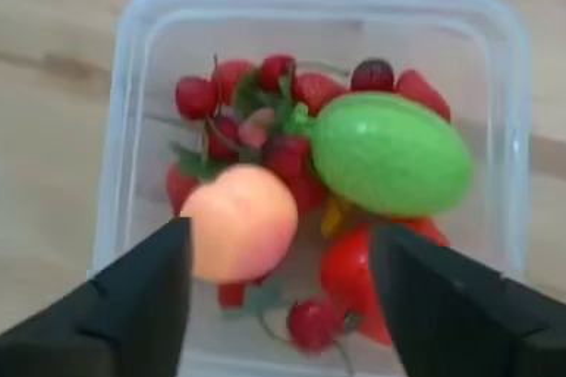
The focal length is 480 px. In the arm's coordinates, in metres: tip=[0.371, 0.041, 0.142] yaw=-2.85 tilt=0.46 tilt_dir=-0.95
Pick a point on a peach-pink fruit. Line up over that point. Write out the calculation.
Peach-pink fruit: pixel (239, 223)
Spot straight below the gripper: (310, 214)
Error right in the picture ≈ -0.029 m
Error up in the picture ≈ -0.003 m
Picture right, in the arm's axes = (cos(yaw), sin(yaw)) = (cos(-2.85), sin(-2.85)) = (-0.958, -0.287)
Picture up, in the arm's axes = (-sin(yaw), cos(yaw)) = (0.287, -0.958)
Move = error right × picture right + error up × picture up = -0.029 × (-0.958, -0.287) + (-0.003) × (0.287, -0.958) = (0.027, 0.011) m
Goal = tip + move = (0.371, 0.041) + (0.027, 0.011) = (0.398, 0.052) m
Distance to move = √(0.027² + 0.011²) = 0.029 m
Lined up to begin with (within 0.02 m)? 0.029 ≥ 0.02, so no
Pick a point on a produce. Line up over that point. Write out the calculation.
Produce: pixel (389, 157)
Spot straight below the gripper: (310, 214)
Error right in the picture ≈ 0.033 m
Error up in the picture ≈ 0.024 m
Picture right, in the arm's axes = (cos(yaw), sin(yaw)) = (cos(-2.85), sin(-2.85)) = (-0.958, -0.287)
Picture up, in the arm's axes = (-sin(yaw), cos(yaw)) = (0.287, -0.958)
Move = error right × picture right + error up × picture up = 0.033 × (-0.958, -0.287) + 0.024 × (0.287, -0.958) = (-0.025, -0.032) m
Goal = tip + move = (0.371, 0.041) + (-0.025, -0.032) = (0.346, 0.009) m
Distance to move = √((-0.025)² + (-0.032)²) = 0.041 m
Lined up to begin with (within 0.02 m)? 0.041 ≥ 0.02, so no
